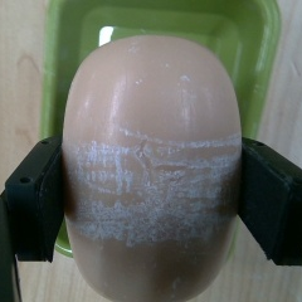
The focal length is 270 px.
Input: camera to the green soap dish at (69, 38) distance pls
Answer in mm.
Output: Around 114 mm
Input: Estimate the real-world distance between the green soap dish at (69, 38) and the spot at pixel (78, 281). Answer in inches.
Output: Around 6 in
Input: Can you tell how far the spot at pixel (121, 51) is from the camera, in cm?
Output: Around 7 cm
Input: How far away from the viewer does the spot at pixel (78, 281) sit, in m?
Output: Around 0.17 m
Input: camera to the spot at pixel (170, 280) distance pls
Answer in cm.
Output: Around 7 cm
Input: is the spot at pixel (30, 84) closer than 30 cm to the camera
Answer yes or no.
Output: Yes
